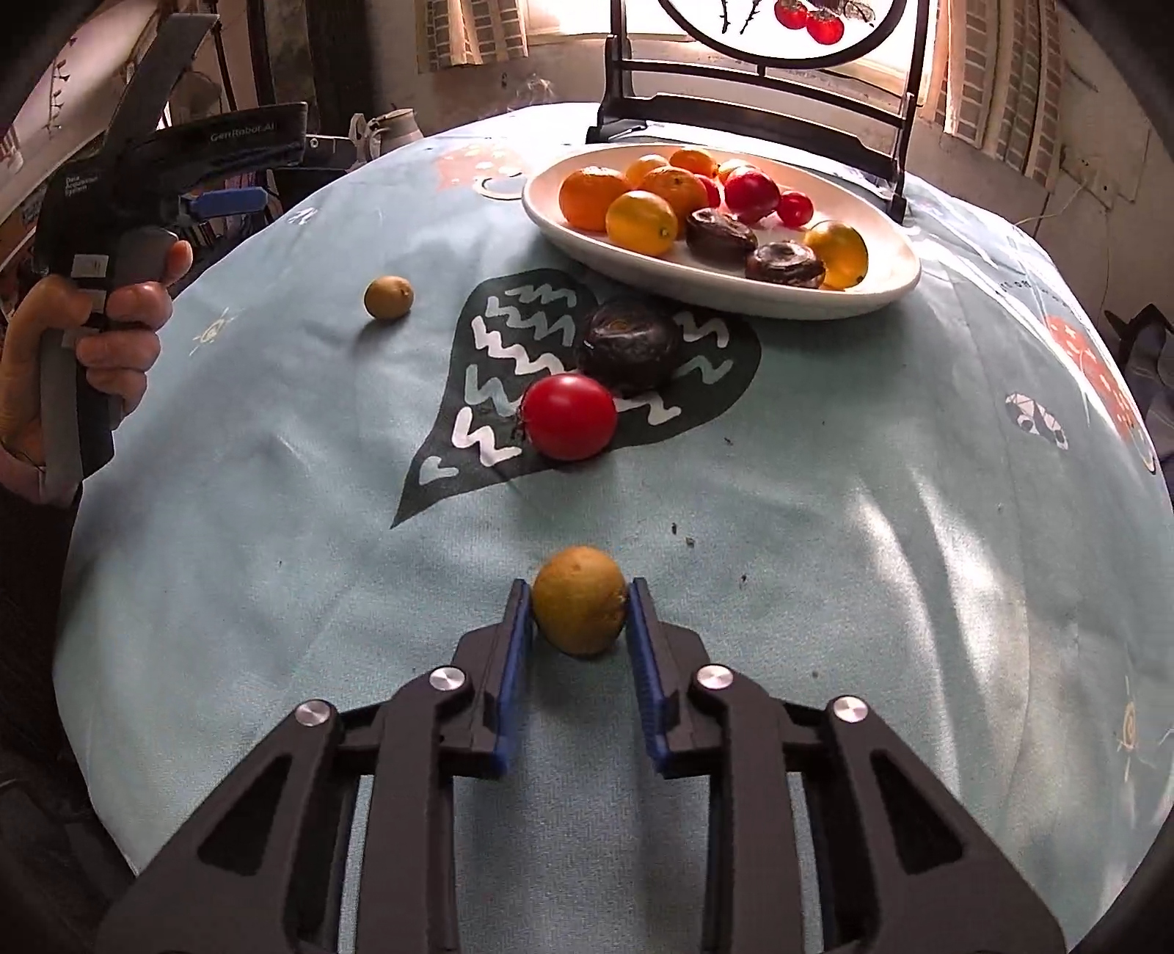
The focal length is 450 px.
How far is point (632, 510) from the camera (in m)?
0.15
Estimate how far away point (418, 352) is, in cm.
20.2
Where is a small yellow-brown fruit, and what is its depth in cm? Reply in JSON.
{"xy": [579, 609], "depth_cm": 11.1}
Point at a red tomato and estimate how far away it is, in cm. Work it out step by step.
Position in the image: (569, 414)
Opposite edges: (523, 428), (616, 405)
Apparent size = √((616 − 523)² + (428 − 405)²) = 96 px
Physical size ≈ 3.2 cm
Depth = focal length × physical size ÷ apparent size = 450 × 3.2 ÷ 96 = 15.0 cm
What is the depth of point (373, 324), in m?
0.22
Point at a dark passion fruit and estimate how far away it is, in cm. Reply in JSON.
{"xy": [628, 343], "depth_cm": 16.5}
